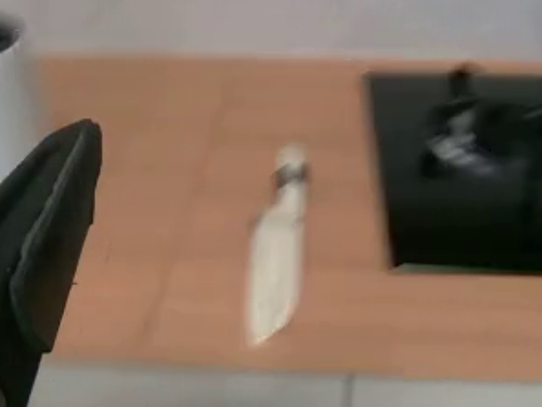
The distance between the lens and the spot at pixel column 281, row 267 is 49.7 cm.
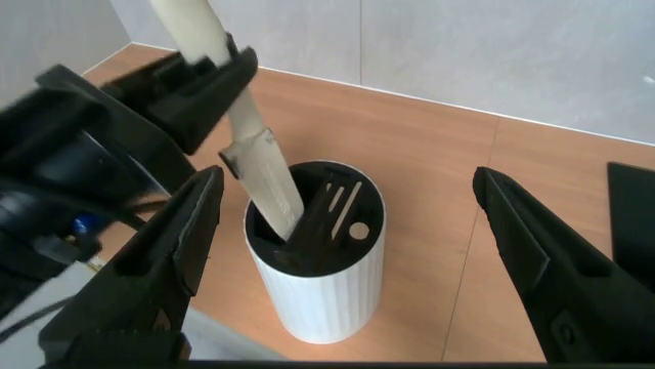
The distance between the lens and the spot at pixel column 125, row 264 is 8.1 cm.
